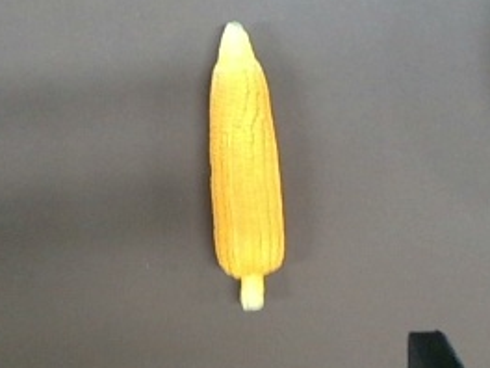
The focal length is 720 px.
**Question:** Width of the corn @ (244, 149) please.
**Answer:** The corn @ (244, 149): about 4.5 cm.

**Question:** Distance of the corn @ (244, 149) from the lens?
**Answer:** I'd say 49.1 cm.

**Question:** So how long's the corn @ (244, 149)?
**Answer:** I'd put the corn @ (244, 149) at 20.5 cm.

